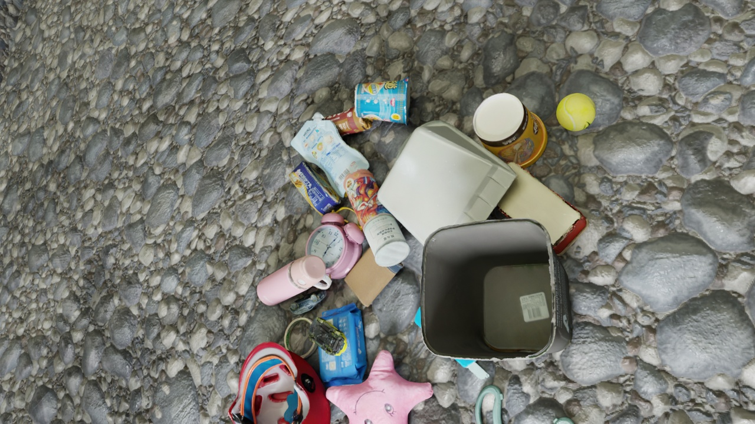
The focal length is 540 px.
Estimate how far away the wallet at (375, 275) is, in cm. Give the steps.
Edge pixels: (400, 264), (365, 306)
True span across the view ≈ 11.1 cm
Span in pixels = √((400 − 365)² + (306 − 264)²) = 55 px
Distance from the camera = focal length × true span / span in pixels = 540 × 11.1 / 55 = 109.0 cm
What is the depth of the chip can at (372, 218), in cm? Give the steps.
Edge pixels: (357, 170), (398, 264)
True span across the view ≈ 20.8 cm
Span in pixels = √((398 − 357)² + (264 − 170)²) = 103 px
Distance from the camera = focal length × true span / span in pixels = 540 × 20.8 / 103 = 109.0 cm
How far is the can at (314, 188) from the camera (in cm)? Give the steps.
Edge pixels: (297, 166), (333, 209)
True span across the view ≈ 12.7 cm
Span in pixels = √((333 − 297)² + (209 − 166)²) = 56 px
Distance from the camera = focal length × true span / span in pixels = 540 × 12.7 / 56 = 122.5 cm
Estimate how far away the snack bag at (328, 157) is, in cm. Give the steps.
Edge pixels: (314, 114), (367, 169)
True span across the view ≈ 17.0 cm
Span in pixels = √((367 − 314)² + (169 − 114)²) = 76 px
Distance from the camera = focal length × true span / span in pixels = 540 × 17.0 / 76 = 120.8 cm
